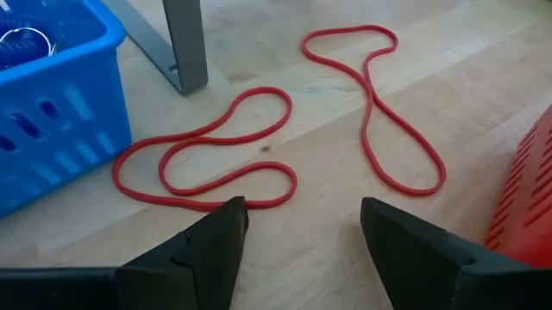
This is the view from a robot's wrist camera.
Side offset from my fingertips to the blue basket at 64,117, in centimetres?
8.5 centimetres to the left.
